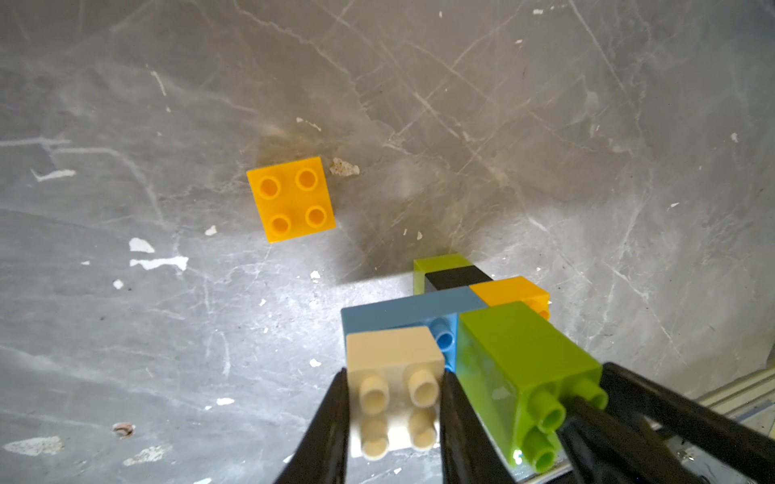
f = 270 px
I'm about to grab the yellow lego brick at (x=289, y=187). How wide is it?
~3.1 cm
